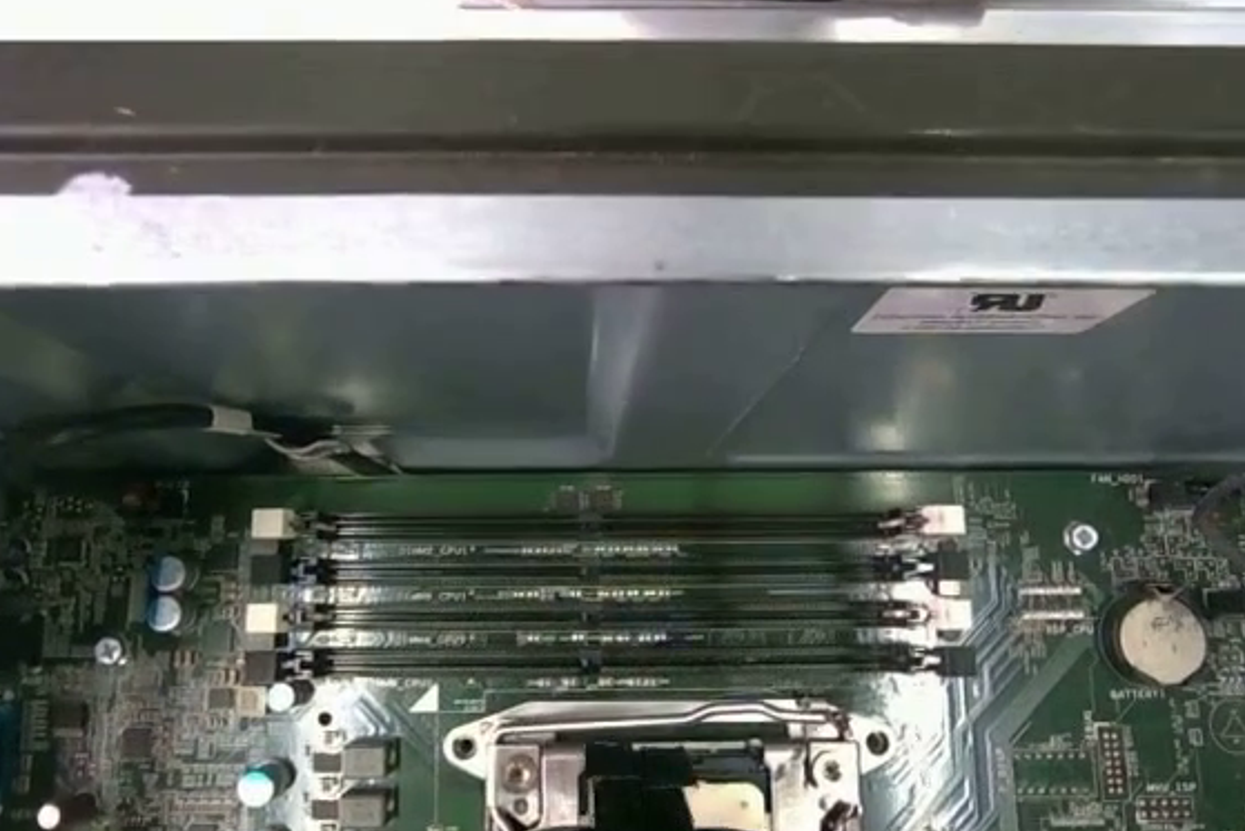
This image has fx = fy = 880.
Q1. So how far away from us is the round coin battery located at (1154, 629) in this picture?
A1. Roughly 203mm from the viewpoint.

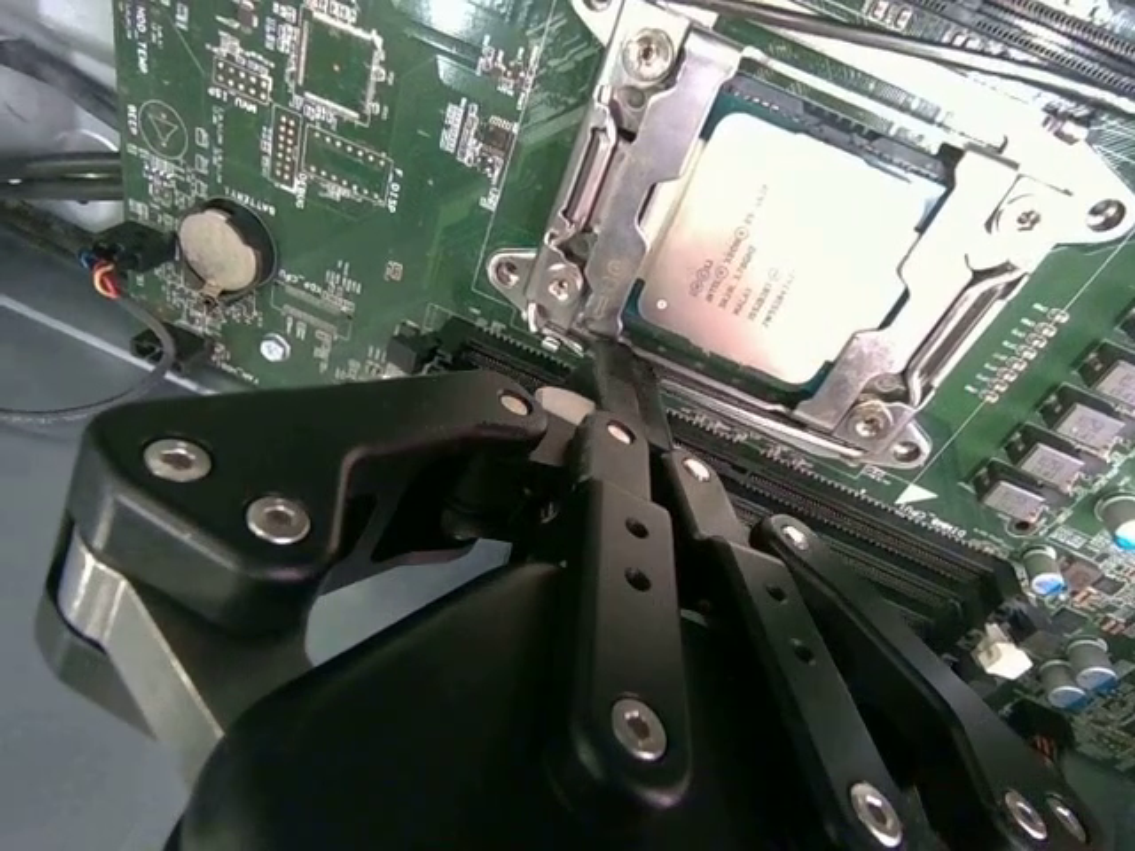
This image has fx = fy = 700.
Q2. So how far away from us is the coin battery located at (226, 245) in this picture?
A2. Roughly 162mm from the viewpoint.

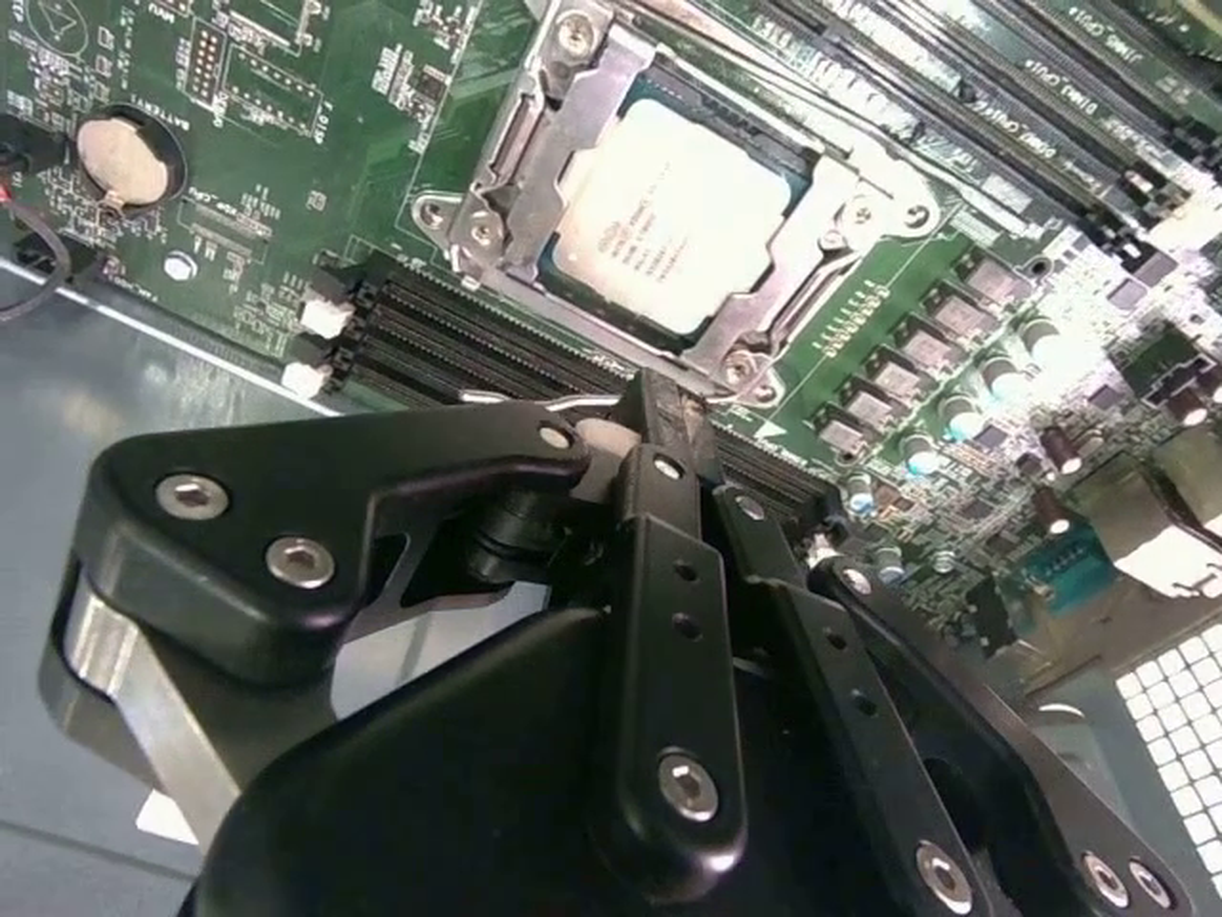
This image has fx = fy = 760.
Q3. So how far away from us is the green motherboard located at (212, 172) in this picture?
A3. Roughly 177mm from the viewpoint.

